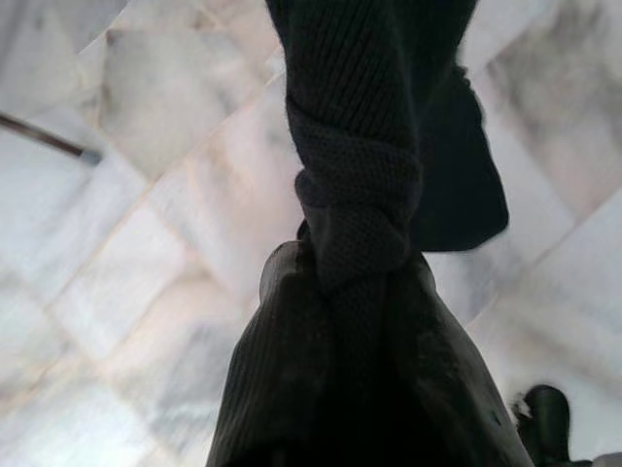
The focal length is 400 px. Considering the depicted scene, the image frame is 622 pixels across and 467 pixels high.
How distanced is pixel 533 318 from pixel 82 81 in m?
0.947

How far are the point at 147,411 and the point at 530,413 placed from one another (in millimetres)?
605

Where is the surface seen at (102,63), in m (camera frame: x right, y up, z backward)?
(-0.434, 0.344, -0.791)

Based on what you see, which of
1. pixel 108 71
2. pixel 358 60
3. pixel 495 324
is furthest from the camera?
pixel 108 71

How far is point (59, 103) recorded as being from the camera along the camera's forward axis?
787 mm

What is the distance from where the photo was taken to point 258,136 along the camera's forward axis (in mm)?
708

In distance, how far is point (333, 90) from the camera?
61 mm

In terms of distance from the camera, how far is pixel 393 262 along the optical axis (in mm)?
65

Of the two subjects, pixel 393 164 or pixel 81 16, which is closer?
pixel 393 164

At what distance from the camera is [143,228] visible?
0.696m

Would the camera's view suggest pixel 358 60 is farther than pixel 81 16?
No

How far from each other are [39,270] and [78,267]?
75 millimetres

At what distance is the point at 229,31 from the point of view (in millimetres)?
753

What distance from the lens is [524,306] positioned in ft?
2.069

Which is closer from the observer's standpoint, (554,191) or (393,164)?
(393,164)

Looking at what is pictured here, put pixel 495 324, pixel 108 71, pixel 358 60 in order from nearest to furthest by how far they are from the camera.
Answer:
pixel 358 60 < pixel 495 324 < pixel 108 71

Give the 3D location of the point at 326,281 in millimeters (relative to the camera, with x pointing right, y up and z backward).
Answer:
(2, -8, -66)

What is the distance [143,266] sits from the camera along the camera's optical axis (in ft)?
2.249

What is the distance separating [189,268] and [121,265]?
0.404 ft

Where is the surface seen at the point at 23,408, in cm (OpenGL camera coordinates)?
(-49.9, -29.8, -66.7)

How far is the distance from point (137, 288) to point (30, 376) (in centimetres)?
23.7

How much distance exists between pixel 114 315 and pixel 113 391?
12.5 cm

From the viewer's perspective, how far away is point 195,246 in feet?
2.242
